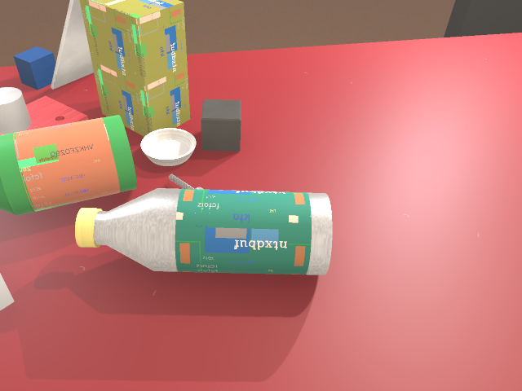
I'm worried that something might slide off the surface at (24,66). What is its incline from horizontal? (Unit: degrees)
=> roughly 90 degrees
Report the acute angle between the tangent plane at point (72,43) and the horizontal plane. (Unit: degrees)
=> roughly 57 degrees
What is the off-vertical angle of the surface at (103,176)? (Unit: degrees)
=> roughly 8 degrees
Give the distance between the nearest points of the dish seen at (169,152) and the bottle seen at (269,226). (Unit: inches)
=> roughly 3 inches
